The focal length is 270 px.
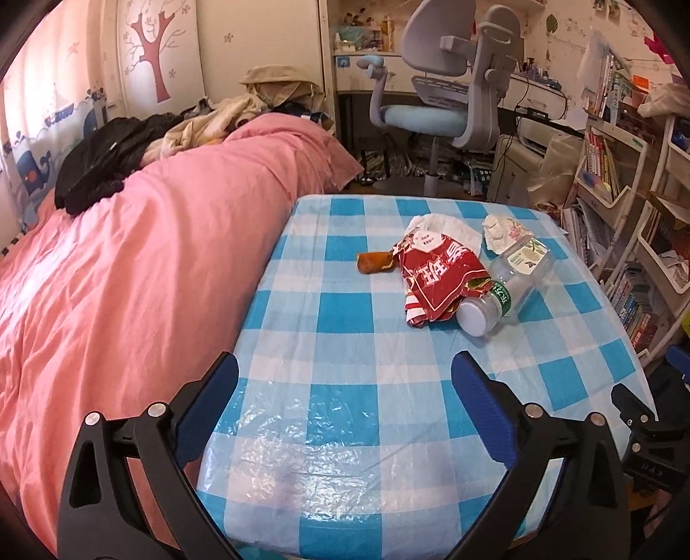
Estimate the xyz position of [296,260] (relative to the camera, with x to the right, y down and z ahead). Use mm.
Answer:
(-58, -24, 331)

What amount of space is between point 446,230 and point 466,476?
1.014 feet

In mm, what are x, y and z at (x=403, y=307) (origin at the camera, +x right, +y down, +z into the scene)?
(63, 28, 273)

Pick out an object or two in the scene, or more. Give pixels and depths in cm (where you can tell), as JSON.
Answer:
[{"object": "table", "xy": [345, 414], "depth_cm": 19.1}, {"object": "red wrapper", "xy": [438, 276], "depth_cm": 26.5}, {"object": "pink bed", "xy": [142, 267], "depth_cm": 25.7}, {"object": "clear bottle", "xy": [509, 280]}, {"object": "brown scrap", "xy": [374, 262], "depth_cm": 30.8}]

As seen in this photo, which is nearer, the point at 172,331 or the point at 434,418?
the point at 434,418

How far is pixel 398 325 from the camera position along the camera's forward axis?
25.7cm

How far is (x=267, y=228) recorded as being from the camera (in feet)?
1.204

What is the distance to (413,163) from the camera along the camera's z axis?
143.8cm

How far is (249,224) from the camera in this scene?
1.141ft

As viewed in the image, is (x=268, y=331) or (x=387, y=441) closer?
(x=387, y=441)

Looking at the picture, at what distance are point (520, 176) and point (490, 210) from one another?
0.817 metres

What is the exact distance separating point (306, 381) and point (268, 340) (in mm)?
59

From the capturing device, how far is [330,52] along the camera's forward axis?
0.825 meters

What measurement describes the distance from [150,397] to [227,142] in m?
0.643

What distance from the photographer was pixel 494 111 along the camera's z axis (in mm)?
513

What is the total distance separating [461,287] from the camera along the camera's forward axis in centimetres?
23.4

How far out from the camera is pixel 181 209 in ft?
1.146

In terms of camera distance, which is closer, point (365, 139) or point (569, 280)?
point (569, 280)
